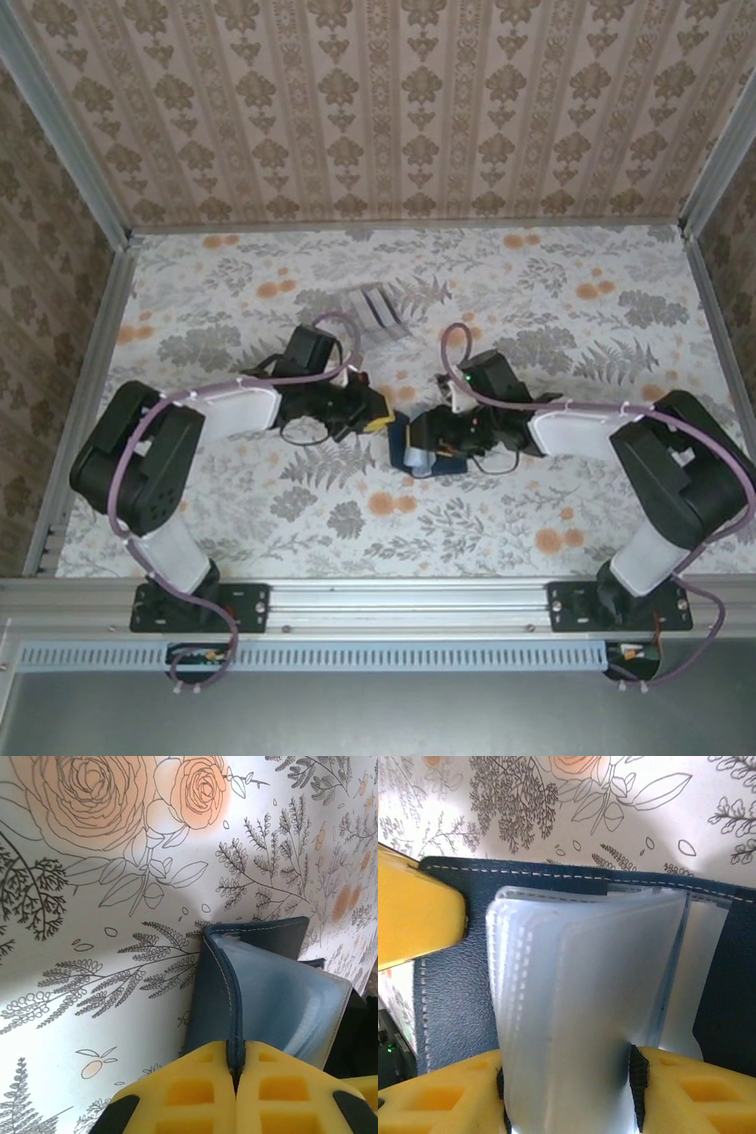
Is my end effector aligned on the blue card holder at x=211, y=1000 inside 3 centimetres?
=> yes
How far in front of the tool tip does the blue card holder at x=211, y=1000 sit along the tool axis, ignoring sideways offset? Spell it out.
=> four centimetres
